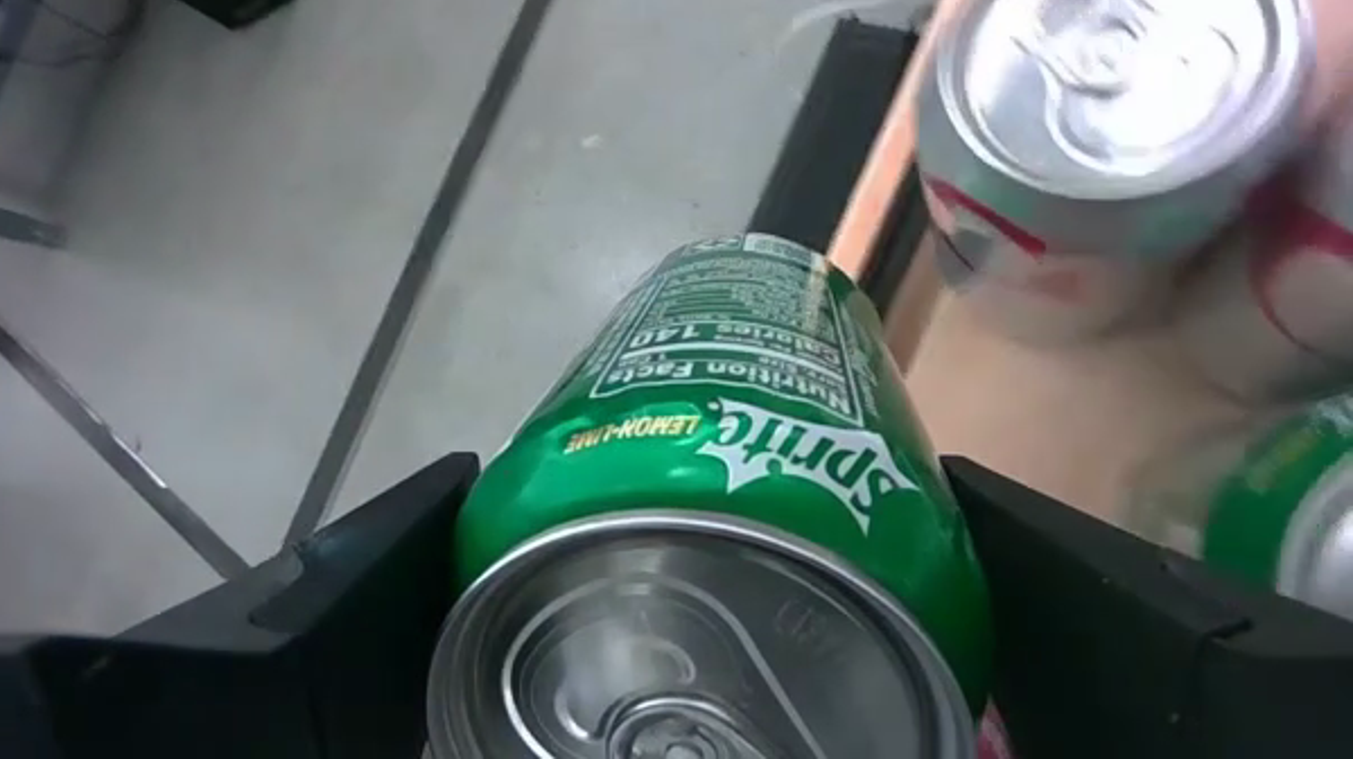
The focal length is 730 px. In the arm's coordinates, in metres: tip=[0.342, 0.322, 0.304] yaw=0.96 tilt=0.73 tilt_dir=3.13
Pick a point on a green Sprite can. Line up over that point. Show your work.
Green Sprite can: at (744, 489)
Where the gripper would land: (704, 486)
Gap right in the image ≈ 0.019 m
Gap up in the image ≈ -0.003 m
Image right, in the arm's axes = (cos(yaw), sin(yaw)) = (cos(0.96), sin(0.96)) = (0.574, 0.819)
Image up, in the arm's axes = (-sin(yaw), cos(yaw)) = (-0.819, 0.574)
Move = gap right · image right + gap up · image up = 0.019 · (0.574, 0.819) + (-0.003) · (-0.819, 0.574) = (0.013, 0.014) m
Goal = tip + move = (0.342, 0.322) + (0.013, 0.014) = (0.355, 0.336) m
Distance to move = √(0.013² + 0.014²) = 0.019 m
Lined up already (within 0.02 m)? 0.019 < 0.02, so yes
